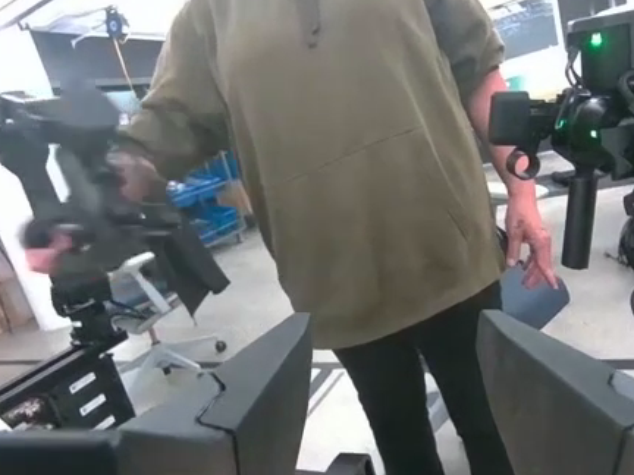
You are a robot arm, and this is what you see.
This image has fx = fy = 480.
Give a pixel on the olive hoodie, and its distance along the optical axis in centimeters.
[341, 147], 60cm
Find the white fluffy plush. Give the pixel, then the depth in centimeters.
The camera can't see the white fluffy plush from here.
